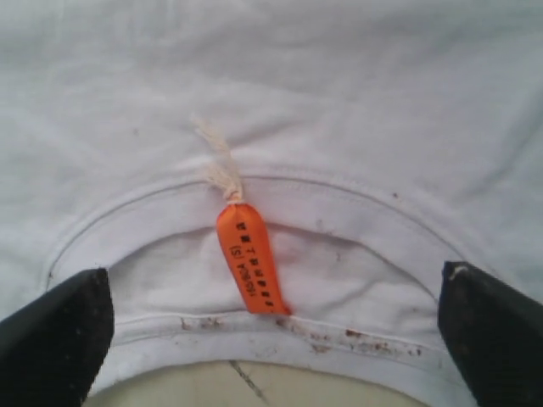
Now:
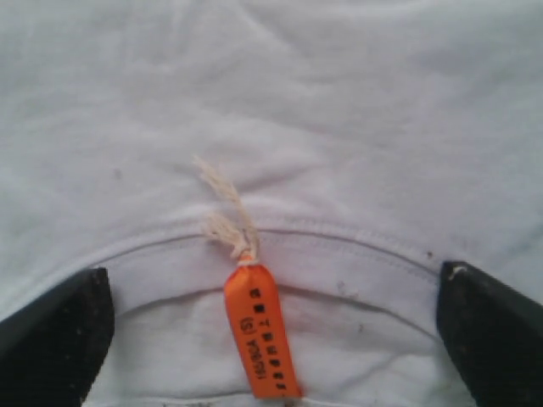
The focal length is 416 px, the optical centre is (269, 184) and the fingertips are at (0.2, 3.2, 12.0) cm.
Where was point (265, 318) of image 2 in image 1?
[251, 246]
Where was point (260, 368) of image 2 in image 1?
[250, 287]
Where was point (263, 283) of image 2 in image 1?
[248, 218]
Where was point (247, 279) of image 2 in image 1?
[234, 215]
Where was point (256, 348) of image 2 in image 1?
[246, 271]
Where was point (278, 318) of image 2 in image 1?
[265, 248]
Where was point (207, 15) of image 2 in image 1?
out of view
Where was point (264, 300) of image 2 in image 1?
[249, 232]
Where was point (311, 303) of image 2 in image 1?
[296, 238]
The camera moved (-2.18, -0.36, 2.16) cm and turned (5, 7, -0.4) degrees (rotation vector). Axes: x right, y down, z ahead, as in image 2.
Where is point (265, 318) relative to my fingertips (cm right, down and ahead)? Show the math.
Same point in image 1: (251, 246)
Lens distortion: small
Without the rotation = (251, 246) rotated by (-5, -7, 0.4) degrees = (198, 284)
Disparity in x = 198 - 265 = -67 px
Pixels from centre = 198 - 269 = -71 px
Depth = (focal length * move right - pixels from centre * move ahead) / disparity = (416 * (-2.18) - (-71) * 2.16) / (-67) = (-906.88 - (-153.36)) / (-67) = -753.52 / (-67) = 11.2 cm
Right of the camera = (x - centre x) * depth / focal length = (265 - 269) * 11.2 / 416 = -0.1 cm
Down from the camera = (y - centre y) * depth / focal length = (318 - 184) * 11.2 / 416 = 3.6 cm
From the fingertips = (right, down, depth) - fingertips = (-0.1, 3.6, 11.2) - (0.2, 3.2, 12.0) = (-0.3, 0.4, -0.8) cm
If I closed now, would that point be between the fingertips? yes
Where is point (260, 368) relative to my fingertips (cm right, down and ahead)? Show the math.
Same point in image 1: (250, 287)
Lens distortion: small
Without the rotation = (250, 287) rotated by (-5, -7, 0.4) degrees = (196, 328)
Disparity in x = 196 - 260 = -64 px
Pixels from centre = 196 - 269 = -73 px
Depth = (focal length * move right - pixels from centre * move ahead) / disparity = (416 * (-2.18) - (-73) * 2.16) / (-64) = (-906.88 - (-157.68)) / (-64) = -749.2 / (-64) = 11.7 cm
Right of the camera = (x - centre x) * depth / focal length = (260 - 269) * 11.7 / 416 = -0.3 cm
Down from the camera = (y - centre y) * depth / focal length = (368 - 184) * 11.7 / 416 = 5.2 cm
From the fingertips = (right, down, depth) - fingertips = (-0.3, 5.2, 11.7) - (0.2, 3.2, 12.0) = (-0.5, 2.0, -0.3) cm
If I closed now, would that point be between the fingertips? maybe
